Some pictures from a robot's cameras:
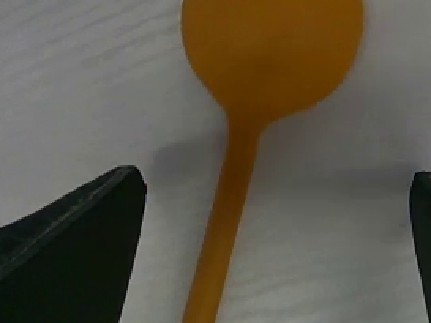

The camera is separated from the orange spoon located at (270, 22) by 0.141 m.
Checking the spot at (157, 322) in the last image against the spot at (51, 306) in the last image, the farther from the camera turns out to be the spot at (157, 322) in the last image.
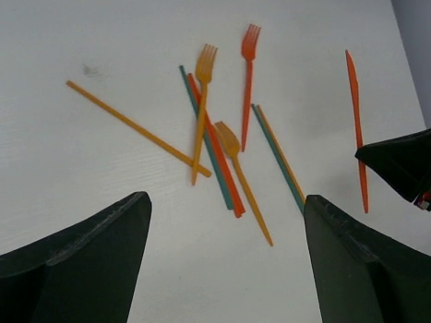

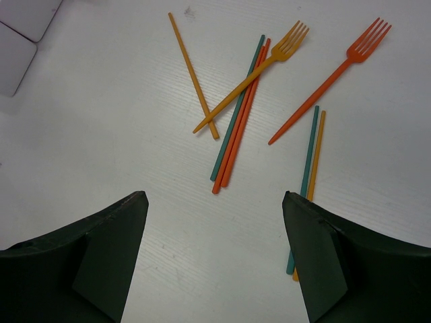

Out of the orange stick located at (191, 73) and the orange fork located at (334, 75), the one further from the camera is the orange stick.
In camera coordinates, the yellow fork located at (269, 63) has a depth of 0.308 m.
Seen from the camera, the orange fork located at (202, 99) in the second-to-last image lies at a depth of 0.444 m.
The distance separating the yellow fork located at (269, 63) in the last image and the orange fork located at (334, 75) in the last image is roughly 0.074 m.
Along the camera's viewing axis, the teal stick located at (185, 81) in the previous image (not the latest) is 0.445 m out.
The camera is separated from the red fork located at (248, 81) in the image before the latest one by 0.490 m.
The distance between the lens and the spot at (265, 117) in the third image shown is 0.309 m.
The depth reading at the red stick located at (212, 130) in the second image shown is 0.452 m.
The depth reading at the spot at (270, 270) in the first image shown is 0.159 m.
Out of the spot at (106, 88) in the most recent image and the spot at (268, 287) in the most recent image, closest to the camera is the spot at (268, 287) in the most recent image.
